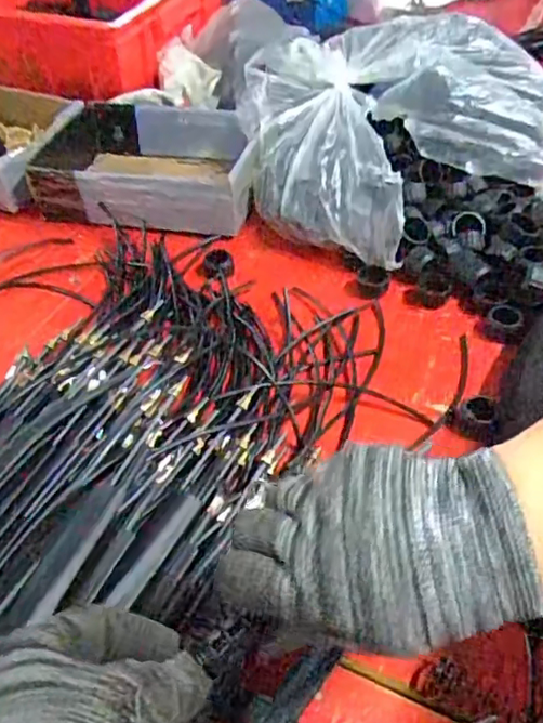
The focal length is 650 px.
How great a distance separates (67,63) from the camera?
0.86 meters

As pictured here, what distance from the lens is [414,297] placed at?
2.059 feet

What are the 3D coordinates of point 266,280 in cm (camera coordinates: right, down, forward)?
(-0.5, -8.1, 65.6)

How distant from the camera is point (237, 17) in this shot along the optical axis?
0.94 m

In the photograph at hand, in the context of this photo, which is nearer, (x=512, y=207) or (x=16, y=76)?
(x=512, y=207)

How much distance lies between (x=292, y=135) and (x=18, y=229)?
332 mm

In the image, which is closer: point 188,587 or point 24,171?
point 188,587

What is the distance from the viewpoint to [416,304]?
0.62m

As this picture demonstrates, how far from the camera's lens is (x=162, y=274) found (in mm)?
645

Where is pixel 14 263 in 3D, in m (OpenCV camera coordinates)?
(-0.277, -0.106, 0.691)

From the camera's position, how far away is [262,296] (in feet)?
2.10

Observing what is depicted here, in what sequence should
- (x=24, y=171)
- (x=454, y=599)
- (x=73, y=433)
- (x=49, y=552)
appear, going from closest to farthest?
1. (x=454, y=599)
2. (x=49, y=552)
3. (x=73, y=433)
4. (x=24, y=171)

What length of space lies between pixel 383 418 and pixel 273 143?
34.4 centimetres

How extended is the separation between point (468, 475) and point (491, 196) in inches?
19.67

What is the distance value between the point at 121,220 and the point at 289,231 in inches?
7.56

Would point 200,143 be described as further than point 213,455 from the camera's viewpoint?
Yes

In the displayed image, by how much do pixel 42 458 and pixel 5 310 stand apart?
0.26m

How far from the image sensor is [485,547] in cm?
24.1

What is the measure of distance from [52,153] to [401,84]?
435 mm

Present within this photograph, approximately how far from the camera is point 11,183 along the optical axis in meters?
0.73

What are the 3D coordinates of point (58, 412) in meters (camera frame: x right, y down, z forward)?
(-0.157, 0.038, 0.473)

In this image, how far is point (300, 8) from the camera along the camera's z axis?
108.1 cm

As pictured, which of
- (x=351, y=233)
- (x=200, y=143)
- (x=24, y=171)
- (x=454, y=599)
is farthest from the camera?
(x=200, y=143)
